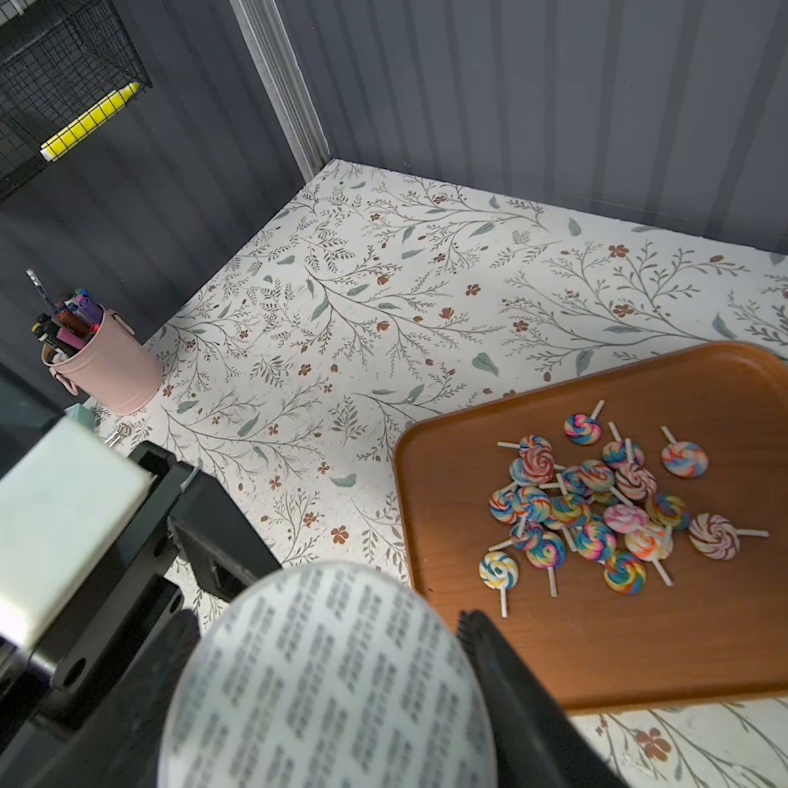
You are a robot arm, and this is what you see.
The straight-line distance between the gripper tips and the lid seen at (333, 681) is 0.030 meters.
